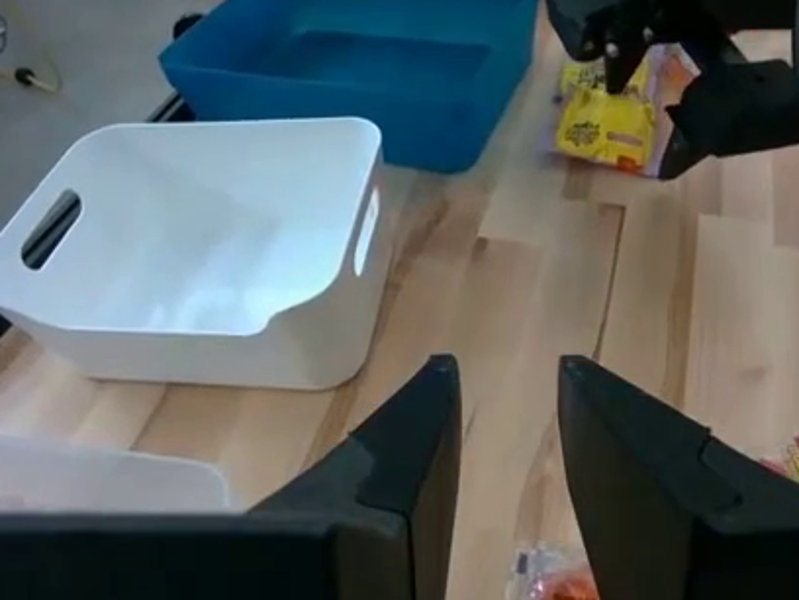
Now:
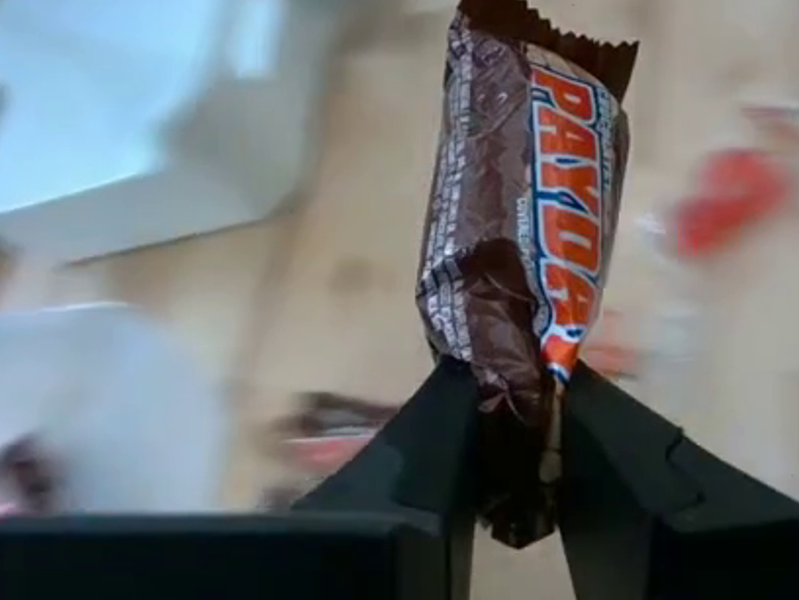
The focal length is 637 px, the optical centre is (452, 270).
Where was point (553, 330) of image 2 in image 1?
moved
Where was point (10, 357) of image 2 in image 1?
[47, 476]
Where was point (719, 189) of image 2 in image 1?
hidden
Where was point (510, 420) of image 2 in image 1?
moved
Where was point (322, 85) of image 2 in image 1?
[388, 274]
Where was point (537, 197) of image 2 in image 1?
hidden
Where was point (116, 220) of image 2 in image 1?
[183, 359]
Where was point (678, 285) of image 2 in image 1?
hidden
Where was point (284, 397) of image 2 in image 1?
hidden
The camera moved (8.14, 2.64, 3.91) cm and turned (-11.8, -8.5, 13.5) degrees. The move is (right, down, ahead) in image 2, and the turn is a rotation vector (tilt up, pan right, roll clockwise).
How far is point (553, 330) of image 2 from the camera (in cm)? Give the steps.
In image 1: it moved, so can't triangulate
Depth by eye ≈ 9.2 cm
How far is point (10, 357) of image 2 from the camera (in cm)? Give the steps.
In image 1: (47, 476)
Lens distortion: small
Without the rotation = (47, 476) rotated by (11.8, 8.5, -13.5) degrees = (222, 397)
Parallax in x = 222 - 10 = 212 px
Pixels from centre = 222 - 452 = -230 px
Depth = (focal length · move right - pixels from centre · move ahead) / parallax = (637 · 8.14 - (-230) · 3.91) / 212 = (5185.18 - (-899.3)) / 212 = 6084.48 / 212 = 28.7 cm
